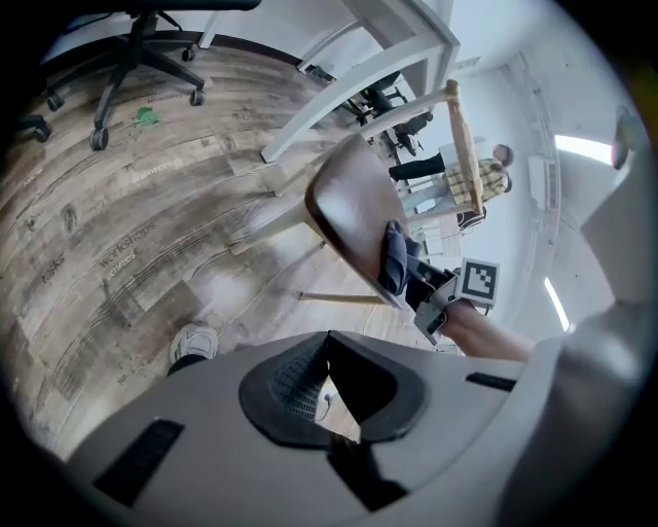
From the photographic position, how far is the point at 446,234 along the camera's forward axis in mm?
1745

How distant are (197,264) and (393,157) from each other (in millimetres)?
3455

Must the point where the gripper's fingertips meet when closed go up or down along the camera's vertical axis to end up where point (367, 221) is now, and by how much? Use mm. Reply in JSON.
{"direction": "up", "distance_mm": 116}

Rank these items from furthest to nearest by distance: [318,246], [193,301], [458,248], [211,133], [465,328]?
1. [458,248]
2. [318,246]
3. [211,133]
4. [193,301]
5. [465,328]

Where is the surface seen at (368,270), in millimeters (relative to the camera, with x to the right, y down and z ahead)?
(65, 16, 237)

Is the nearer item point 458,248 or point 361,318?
point 361,318

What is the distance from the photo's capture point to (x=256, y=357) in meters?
0.071

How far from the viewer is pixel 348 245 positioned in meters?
0.206

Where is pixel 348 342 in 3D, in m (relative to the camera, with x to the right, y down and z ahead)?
(0.013, 0.050, 0.087)

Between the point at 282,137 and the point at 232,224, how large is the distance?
1.196 ft

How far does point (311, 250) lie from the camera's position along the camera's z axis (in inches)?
28.53

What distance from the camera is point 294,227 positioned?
667mm

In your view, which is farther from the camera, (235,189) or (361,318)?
(361,318)

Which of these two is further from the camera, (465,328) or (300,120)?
(300,120)

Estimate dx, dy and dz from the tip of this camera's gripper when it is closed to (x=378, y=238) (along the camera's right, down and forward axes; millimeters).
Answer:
(84, -92, 157)

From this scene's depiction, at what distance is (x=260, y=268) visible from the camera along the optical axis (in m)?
0.530

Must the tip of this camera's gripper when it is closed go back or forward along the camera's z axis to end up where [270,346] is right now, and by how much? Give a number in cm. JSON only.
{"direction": "back", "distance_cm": 2.5}

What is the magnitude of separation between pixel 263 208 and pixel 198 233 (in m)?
0.255

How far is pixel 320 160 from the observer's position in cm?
42.6

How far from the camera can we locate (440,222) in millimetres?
1720

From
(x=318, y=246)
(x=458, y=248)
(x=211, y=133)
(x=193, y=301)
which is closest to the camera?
(x=193, y=301)

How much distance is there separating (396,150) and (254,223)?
346.1 centimetres

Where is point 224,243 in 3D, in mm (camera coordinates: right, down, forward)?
(-326, -53, 445)

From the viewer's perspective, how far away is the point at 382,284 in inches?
10.41

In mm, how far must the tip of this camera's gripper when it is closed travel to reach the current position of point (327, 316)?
678

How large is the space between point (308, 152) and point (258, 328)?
3.039 feet

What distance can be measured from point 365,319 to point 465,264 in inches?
35.88
